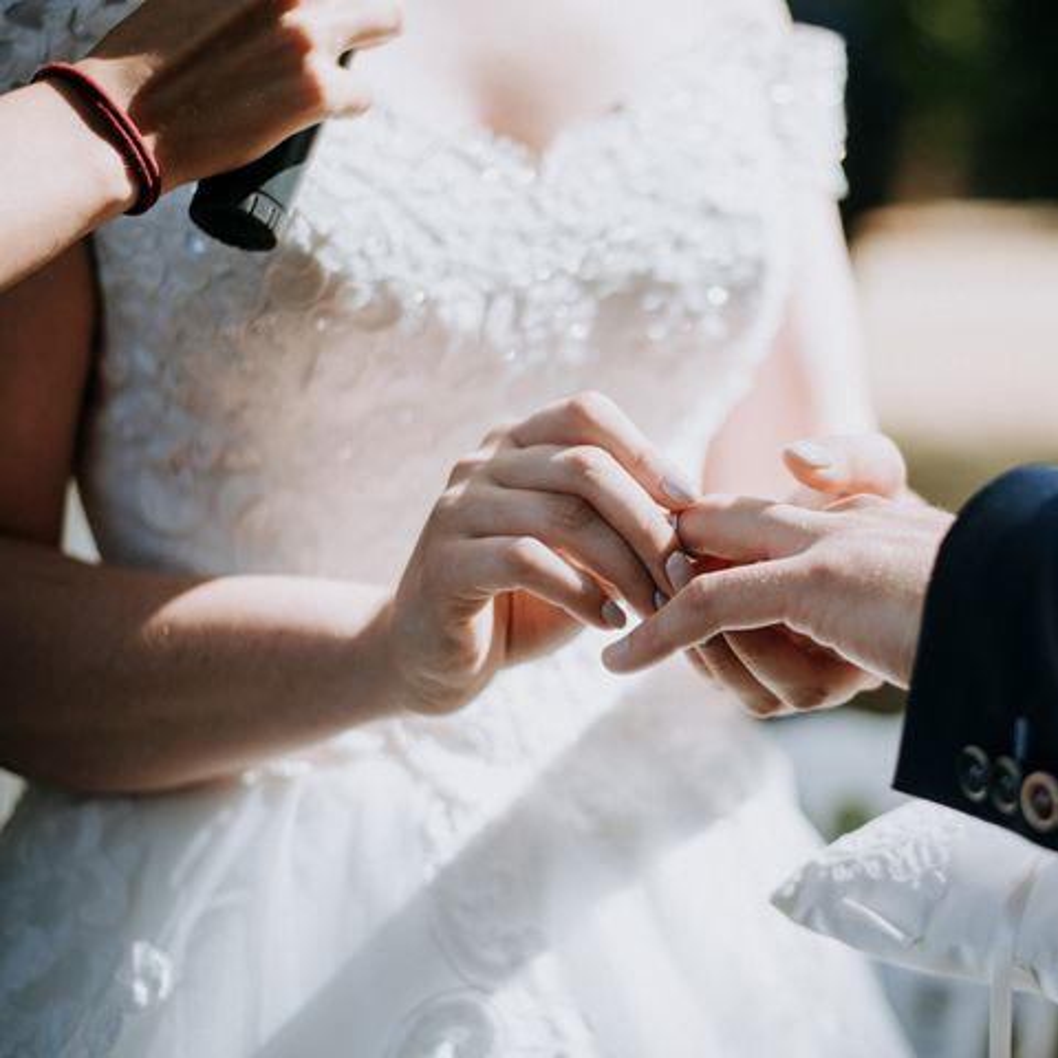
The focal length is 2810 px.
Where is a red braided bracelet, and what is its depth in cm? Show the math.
Location: (115, 128)
Opposite edges: (65, 62), (159, 197)
Size in pixels = √((159 − 65)² + (197 − 62)²) = 165 px
Actual size ≈ 6.5 cm
Depth = focal length × actual size / size in pixels = 2810 × 6.5 / 165 = 110.7 cm
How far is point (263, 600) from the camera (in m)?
1.280
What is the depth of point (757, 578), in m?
1.147
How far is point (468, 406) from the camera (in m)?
1.348
